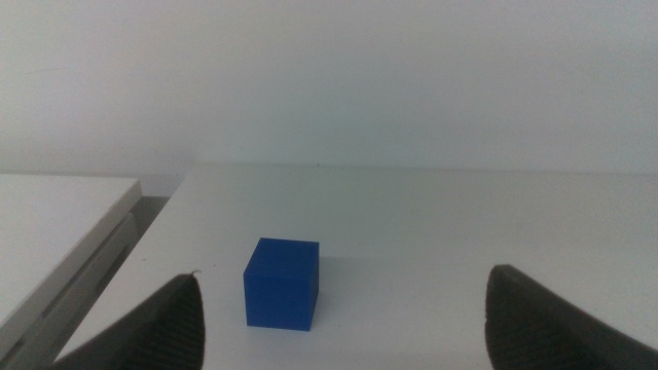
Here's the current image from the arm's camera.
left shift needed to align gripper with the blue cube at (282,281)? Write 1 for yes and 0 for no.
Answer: 1
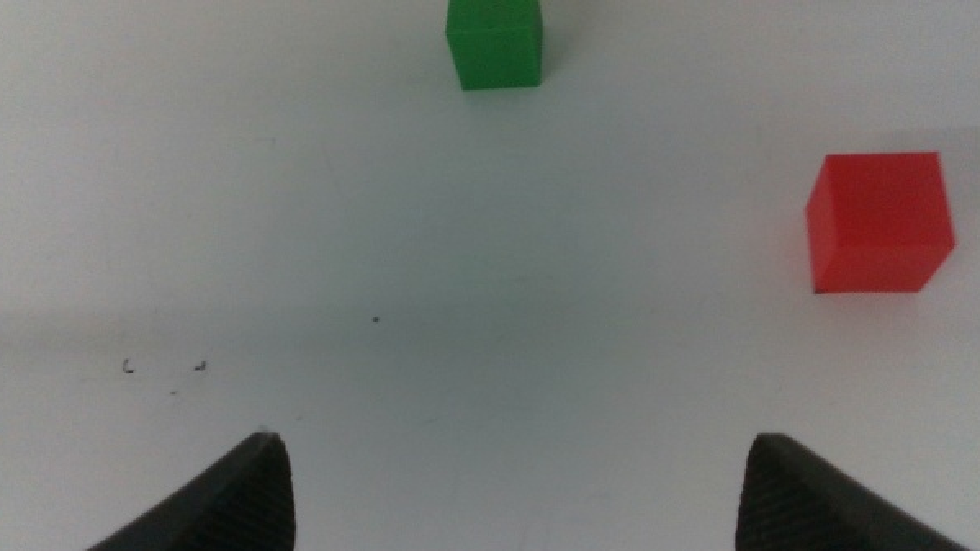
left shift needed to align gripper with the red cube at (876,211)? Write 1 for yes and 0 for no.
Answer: 0
